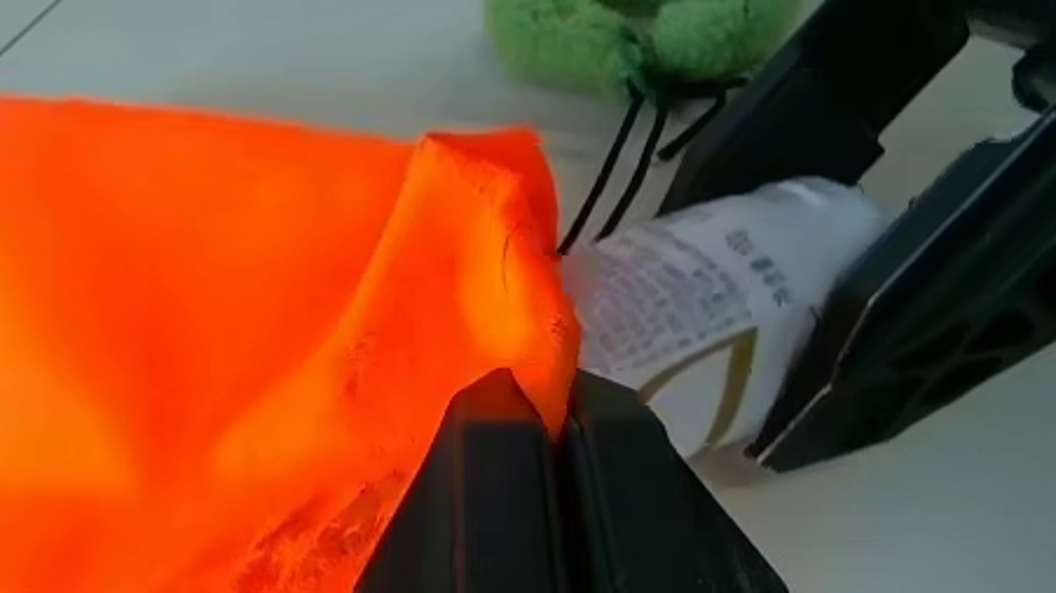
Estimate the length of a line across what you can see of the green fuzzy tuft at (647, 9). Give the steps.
True span ≈ 7.5 cm
Edge pixels: (485, 9), (797, 9)
Span in the image = 797 − 485 = 312 px
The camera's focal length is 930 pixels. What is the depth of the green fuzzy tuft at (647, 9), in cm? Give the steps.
Distance from the camera = focal length × true span / span in the image = 930 × 7.5 / 312 = 22.4 cm
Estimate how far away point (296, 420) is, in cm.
12.9
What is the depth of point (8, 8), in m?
0.328
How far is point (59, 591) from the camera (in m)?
0.132
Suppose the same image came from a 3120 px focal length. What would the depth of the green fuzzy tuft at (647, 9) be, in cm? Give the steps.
Distance from the camera = focal length × true span / span in the image = 3120 × 7.5 / 312 = 75.0 cm
